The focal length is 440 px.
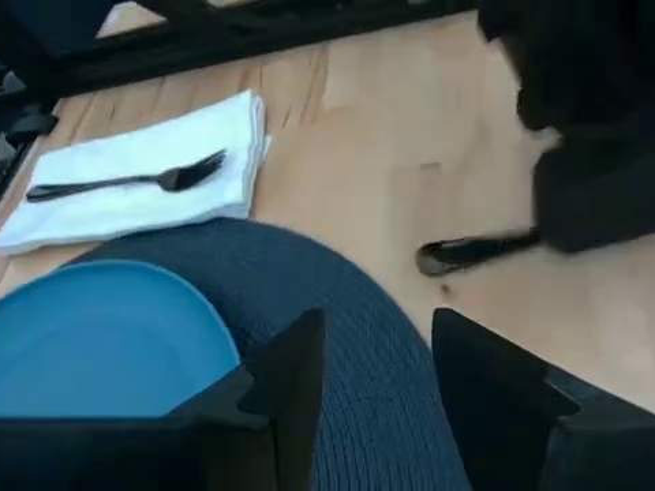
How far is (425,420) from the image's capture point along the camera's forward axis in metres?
0.214

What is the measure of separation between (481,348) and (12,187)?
1.585ft

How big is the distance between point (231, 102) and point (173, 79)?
0.118m

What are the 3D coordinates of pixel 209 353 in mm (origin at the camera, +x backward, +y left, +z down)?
(-252, 67, 62)

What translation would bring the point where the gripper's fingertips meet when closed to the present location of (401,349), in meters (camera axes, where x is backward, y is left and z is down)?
(-0.127, -0.028, 0.037)

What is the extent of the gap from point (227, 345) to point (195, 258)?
0.087m

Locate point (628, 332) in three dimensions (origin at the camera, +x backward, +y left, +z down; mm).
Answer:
(-214, -148, 43)

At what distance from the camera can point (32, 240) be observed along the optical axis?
0.354 metres

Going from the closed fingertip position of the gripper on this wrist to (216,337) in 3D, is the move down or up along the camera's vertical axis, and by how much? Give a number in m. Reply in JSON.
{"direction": "down", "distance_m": 0.034}

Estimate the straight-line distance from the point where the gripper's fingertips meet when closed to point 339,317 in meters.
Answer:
0.149

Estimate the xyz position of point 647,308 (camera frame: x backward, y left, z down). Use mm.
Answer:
(-217, -161, 32)

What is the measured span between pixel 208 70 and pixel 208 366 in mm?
321

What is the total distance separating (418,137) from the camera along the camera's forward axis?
322mm

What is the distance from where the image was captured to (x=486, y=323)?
0.235 m

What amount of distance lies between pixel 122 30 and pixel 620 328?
590mm

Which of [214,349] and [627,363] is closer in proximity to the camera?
[627,363]

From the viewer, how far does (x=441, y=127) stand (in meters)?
0.321

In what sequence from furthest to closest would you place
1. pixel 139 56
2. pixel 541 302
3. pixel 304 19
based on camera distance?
pixel 139 56 → pixel 304 19 → pixel 541 302

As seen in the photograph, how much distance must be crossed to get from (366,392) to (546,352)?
9.3cm

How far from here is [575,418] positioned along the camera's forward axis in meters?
0.056

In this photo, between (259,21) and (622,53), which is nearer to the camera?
(622,53)

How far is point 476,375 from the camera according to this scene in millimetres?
79

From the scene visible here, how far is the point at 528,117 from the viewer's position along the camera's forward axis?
0.658 ft

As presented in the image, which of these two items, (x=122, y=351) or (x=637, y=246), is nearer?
(x=637, y=246)

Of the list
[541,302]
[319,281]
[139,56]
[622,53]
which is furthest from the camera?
[139,56]

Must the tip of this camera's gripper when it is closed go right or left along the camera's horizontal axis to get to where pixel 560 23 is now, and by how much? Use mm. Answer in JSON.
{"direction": "right", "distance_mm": 75}

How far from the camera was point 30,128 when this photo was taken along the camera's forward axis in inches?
18.48
